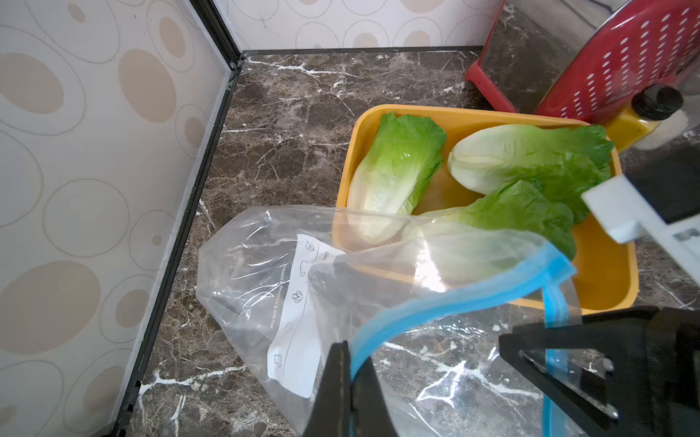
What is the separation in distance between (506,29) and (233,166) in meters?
0.49

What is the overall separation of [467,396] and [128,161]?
590mm

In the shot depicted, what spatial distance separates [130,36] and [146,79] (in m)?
0.06

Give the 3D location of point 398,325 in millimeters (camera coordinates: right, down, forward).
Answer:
(16, 32, 77)

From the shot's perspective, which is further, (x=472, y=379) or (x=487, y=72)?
(x=487, y=72)

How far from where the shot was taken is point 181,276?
1.336 feet

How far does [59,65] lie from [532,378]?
569 mm

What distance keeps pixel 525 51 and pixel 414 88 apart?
7.13 inches

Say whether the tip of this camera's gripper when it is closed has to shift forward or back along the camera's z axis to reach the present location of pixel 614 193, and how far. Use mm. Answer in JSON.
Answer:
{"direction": "forward", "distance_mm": 38}

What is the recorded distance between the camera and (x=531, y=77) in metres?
0.35

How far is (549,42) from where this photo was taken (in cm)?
31.0

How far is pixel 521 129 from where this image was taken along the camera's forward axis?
31.8 centimetres

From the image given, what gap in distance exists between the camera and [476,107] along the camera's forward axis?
1.472ft

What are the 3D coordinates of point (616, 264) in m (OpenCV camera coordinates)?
(0.319, 0.051, 0.289)

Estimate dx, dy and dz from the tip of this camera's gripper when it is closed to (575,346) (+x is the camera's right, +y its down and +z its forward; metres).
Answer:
(0.128, 0.017, 0.042)

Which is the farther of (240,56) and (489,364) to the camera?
(240,56)

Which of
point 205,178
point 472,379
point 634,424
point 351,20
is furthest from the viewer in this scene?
point 351,20

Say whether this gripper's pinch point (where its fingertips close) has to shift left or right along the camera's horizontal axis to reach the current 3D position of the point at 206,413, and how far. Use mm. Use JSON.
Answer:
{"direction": "left", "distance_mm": 195}

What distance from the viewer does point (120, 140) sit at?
1.241ft

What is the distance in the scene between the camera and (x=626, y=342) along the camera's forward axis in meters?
0.12

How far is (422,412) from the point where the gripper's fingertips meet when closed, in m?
0.30

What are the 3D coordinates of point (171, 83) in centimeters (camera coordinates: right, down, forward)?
(-33.0, -23.7, 46.0)

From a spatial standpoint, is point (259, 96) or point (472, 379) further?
point (259, 96)

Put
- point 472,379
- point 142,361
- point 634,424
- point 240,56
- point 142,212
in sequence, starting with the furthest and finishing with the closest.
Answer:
point 240,56, point 142,212, point 142,361, point 472,379, point 634,424

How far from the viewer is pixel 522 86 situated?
36.2 cm

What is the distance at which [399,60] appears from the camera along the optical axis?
0.51 m

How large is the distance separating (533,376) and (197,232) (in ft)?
1.55
